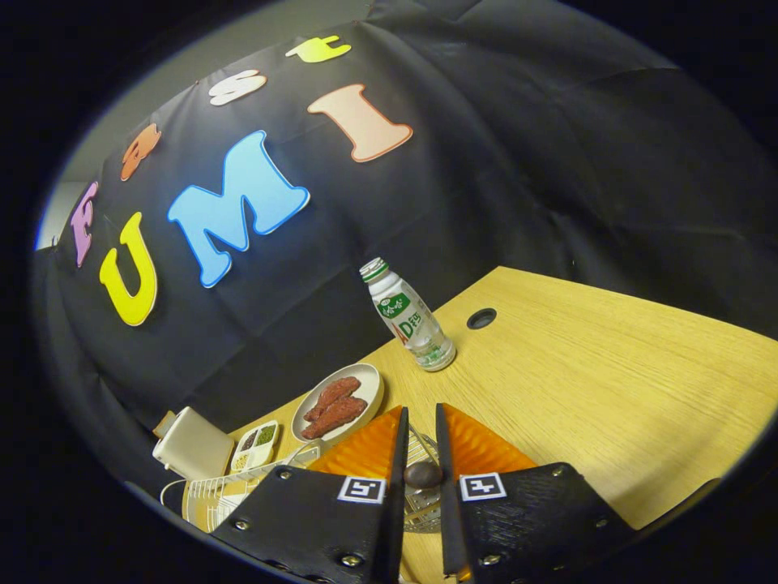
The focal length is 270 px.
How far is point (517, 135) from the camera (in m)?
0.482
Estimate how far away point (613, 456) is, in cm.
12.7
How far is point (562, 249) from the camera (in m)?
0.635
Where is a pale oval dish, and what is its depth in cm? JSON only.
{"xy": [368, 383], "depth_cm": 43.0}
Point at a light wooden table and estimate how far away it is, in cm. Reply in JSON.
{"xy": [609, 389], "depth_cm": 18.6}
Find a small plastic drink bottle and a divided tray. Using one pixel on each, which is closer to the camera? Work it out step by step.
Small plastic drink bottle: pixel (408, 316), depth ≈ 32.5 cm
Divided tray: pixel (255, 446), depth ≈ 37.5 cm
Comparison: 32.5 < 37.5
Answer: small plastic drink bottle
